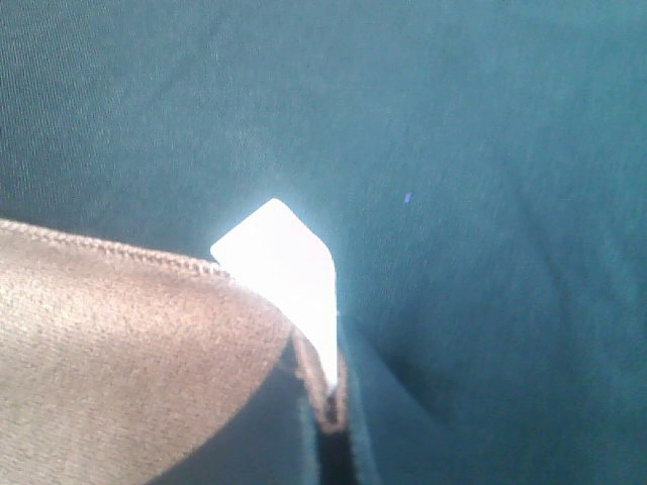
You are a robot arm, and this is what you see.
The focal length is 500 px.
In this picture, how far from the camera is the spot at (375, 366)? Answer: Approx. 92 mm.
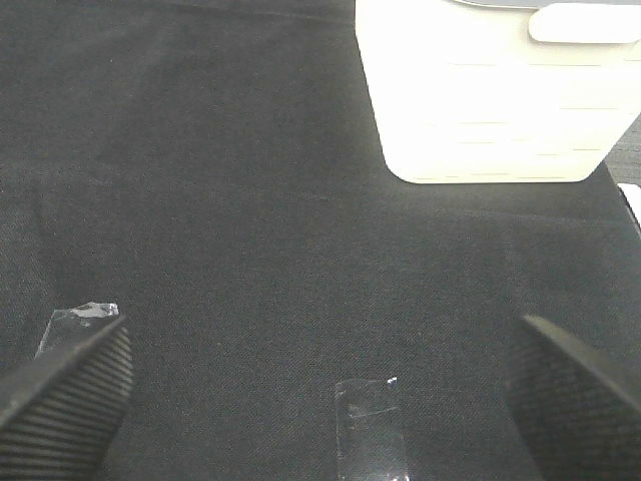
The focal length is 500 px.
In this picture, how far from the camera is the spot at (191, 77)? Answer: Approx. 513 mm.
